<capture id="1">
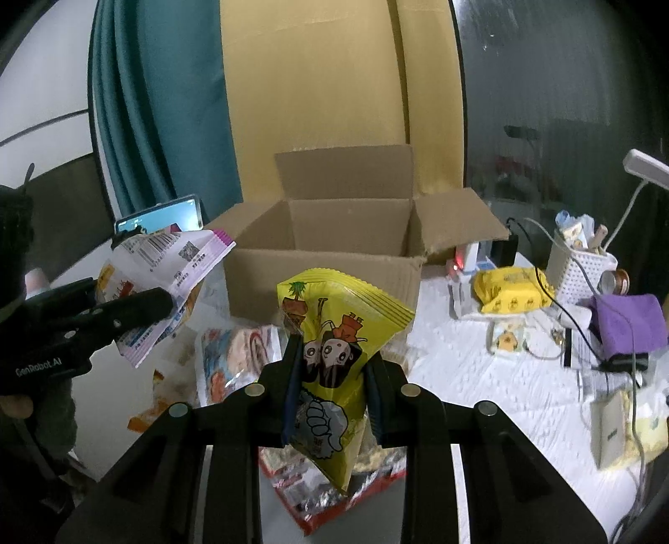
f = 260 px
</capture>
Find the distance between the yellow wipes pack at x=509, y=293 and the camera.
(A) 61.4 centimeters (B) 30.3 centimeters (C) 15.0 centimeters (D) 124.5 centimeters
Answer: (B)
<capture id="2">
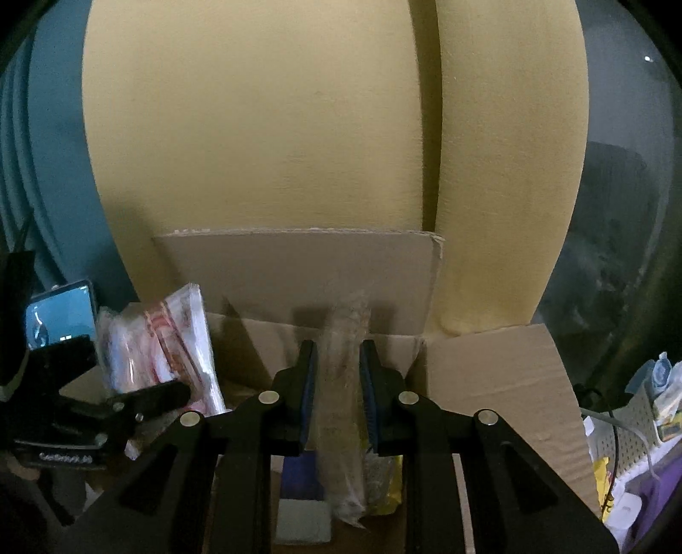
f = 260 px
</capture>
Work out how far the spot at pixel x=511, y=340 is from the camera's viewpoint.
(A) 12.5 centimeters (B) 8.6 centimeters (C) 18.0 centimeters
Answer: (C)
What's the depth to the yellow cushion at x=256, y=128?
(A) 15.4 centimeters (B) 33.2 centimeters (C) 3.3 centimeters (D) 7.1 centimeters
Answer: (A)
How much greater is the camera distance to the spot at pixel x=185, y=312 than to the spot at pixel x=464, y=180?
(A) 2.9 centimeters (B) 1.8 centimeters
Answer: (A)
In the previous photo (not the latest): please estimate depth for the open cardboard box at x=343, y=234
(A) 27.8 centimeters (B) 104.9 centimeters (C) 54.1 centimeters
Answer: (C)
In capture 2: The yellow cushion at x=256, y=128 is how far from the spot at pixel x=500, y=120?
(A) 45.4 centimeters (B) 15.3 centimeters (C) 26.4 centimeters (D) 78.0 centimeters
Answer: (B)
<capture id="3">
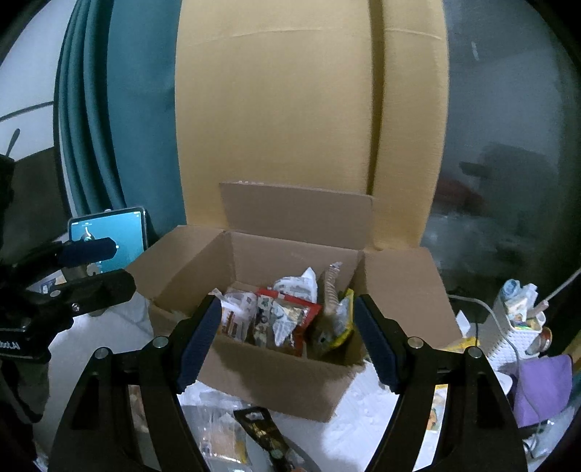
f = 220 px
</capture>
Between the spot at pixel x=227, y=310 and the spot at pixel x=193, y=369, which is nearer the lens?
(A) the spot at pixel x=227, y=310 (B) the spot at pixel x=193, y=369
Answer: (B)
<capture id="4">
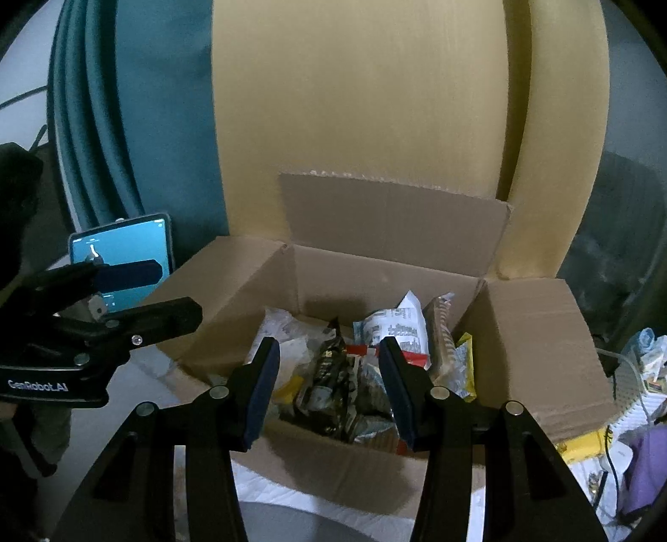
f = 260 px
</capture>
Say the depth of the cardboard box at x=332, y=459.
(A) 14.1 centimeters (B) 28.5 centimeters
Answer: (A)
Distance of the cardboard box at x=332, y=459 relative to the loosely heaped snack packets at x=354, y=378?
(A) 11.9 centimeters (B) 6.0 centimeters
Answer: (A)
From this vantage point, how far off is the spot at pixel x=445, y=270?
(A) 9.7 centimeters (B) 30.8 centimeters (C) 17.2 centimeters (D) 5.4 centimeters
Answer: (B)
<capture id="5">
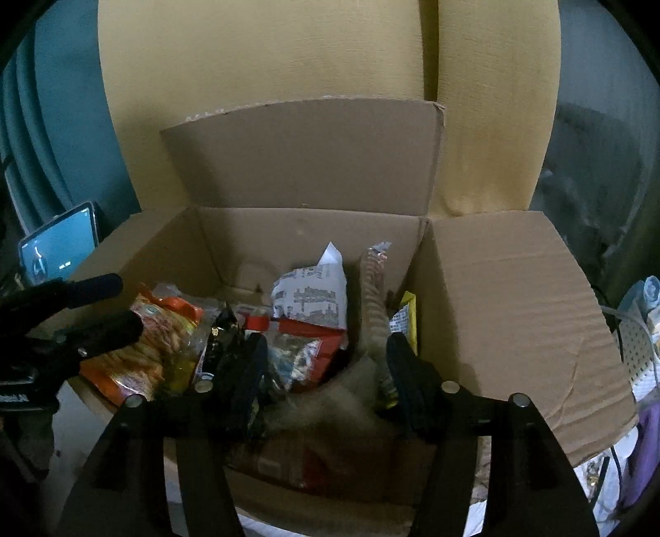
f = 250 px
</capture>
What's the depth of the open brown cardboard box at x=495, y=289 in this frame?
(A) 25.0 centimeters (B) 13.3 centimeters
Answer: (B)
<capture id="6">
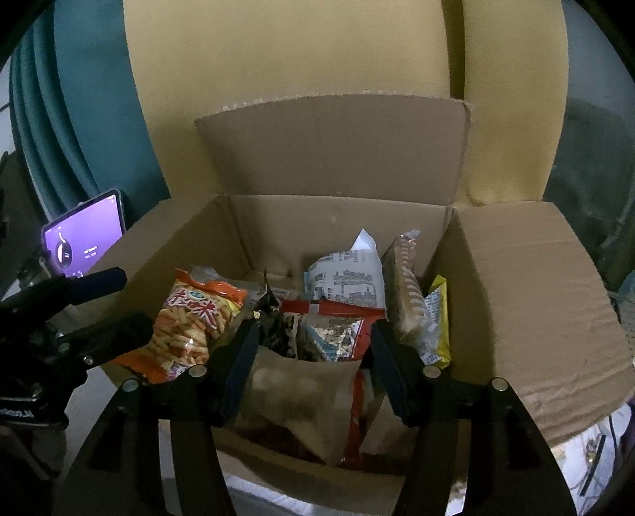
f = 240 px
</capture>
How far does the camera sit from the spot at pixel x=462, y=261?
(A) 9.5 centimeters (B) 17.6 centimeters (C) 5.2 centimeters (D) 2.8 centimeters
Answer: (B)
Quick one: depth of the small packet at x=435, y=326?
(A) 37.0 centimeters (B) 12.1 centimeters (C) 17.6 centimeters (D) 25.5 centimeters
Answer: (C)
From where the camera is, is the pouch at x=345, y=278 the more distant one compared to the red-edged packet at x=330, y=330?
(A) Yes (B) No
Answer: (A)
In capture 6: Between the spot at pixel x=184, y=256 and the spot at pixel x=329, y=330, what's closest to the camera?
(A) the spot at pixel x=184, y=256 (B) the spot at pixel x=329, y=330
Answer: (B)
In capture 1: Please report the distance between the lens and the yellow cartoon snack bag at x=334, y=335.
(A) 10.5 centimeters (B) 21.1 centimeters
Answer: (A)
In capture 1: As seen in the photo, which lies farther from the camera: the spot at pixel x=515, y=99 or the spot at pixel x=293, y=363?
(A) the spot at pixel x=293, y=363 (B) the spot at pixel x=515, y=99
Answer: (B)
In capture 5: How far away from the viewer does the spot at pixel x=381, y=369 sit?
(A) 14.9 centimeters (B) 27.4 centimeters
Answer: (A)
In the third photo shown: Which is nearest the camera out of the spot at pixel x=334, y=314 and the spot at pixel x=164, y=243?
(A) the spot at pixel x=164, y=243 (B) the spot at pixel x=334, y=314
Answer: (B)
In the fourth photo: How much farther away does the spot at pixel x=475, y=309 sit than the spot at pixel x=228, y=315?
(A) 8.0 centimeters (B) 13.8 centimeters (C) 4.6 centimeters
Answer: (C)
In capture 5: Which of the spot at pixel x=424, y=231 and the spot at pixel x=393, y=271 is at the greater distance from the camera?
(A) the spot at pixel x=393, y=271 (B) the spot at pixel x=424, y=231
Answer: (A)
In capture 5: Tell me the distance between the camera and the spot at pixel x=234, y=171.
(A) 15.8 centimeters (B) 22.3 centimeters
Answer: (B)
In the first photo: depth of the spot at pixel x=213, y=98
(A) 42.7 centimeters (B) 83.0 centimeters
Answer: (A)
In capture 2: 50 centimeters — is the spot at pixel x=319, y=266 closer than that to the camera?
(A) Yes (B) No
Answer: (A)
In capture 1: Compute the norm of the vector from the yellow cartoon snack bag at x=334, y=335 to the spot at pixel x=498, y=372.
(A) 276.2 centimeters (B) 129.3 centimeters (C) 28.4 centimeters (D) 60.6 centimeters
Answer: (C)
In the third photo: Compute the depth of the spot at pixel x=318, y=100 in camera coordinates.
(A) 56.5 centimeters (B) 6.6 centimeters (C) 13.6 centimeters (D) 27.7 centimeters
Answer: (D)
